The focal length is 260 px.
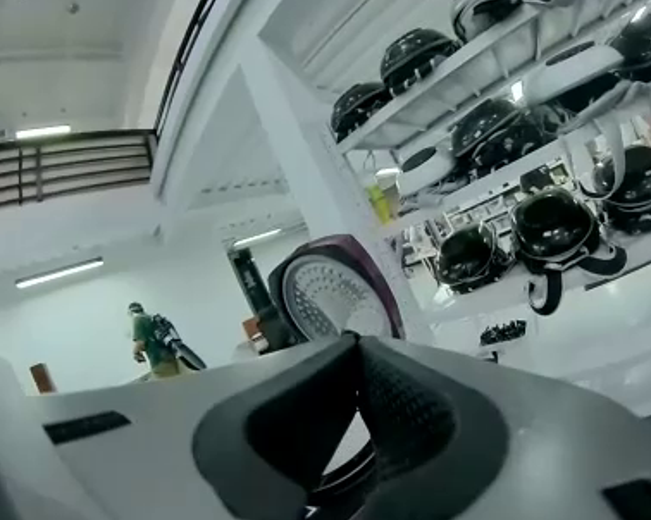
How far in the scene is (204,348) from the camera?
13.358ft

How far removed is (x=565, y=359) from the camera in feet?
2.66

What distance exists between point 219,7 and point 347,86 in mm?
1554

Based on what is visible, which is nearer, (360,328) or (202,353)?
(360,328)

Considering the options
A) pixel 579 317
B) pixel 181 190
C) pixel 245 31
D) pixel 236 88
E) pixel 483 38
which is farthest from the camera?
pixel 181 190

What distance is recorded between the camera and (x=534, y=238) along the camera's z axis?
0.79 metres

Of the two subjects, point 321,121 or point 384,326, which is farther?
point 321,121

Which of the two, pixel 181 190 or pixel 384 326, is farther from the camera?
pixel 181 190

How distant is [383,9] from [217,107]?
1.44 meters

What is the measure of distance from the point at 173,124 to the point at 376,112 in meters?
1.88

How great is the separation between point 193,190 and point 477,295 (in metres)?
2.88

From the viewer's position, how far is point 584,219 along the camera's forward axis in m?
0.67

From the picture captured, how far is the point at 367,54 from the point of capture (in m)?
1.86

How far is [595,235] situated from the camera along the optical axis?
2.143ft

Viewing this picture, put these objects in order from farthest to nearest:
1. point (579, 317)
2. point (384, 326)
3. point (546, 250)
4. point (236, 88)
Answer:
point (236, 88) > point (579, 317) > point (546, 250) > point (384, 326)

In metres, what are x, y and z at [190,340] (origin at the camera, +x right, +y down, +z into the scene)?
(-2.121, 1.301, 3.972)

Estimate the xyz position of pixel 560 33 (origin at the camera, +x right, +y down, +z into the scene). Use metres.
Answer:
(1.066, -0.991, 0.612)

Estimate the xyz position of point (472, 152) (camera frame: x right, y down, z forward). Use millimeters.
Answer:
(524, -371, 781)

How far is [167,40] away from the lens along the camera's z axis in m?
2.75

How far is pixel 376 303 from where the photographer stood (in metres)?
0.42

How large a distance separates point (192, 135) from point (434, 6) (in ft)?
7.58

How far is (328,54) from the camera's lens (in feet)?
5.64

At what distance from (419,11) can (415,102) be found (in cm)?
157.1
